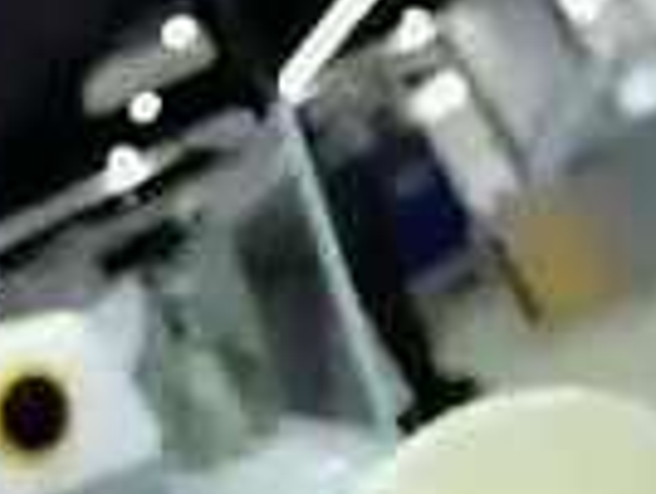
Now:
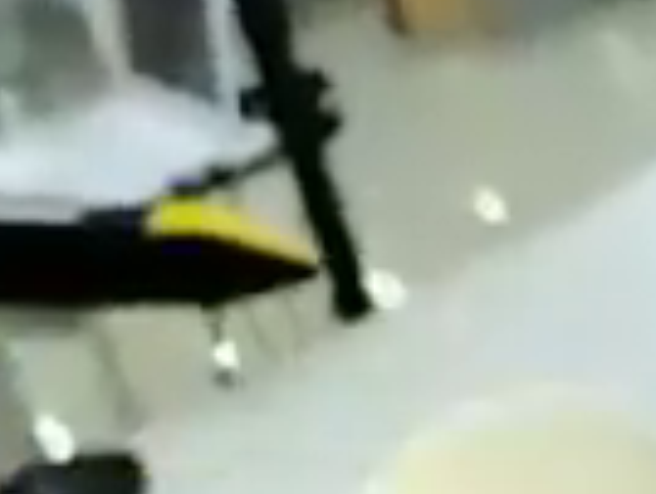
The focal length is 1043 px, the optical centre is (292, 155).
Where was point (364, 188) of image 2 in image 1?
hidden
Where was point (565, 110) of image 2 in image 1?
out of view
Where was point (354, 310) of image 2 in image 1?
out of view
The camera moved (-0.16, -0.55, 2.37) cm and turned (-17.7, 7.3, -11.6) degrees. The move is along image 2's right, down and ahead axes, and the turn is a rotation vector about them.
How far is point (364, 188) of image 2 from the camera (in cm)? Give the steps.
Match in image 1: hidden, so can't triangulate
Depth: about 376.9 cm
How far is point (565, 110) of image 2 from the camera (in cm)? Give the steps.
Match in image 1: out of view, so can't triangulate
Depth: about 393.9 cm
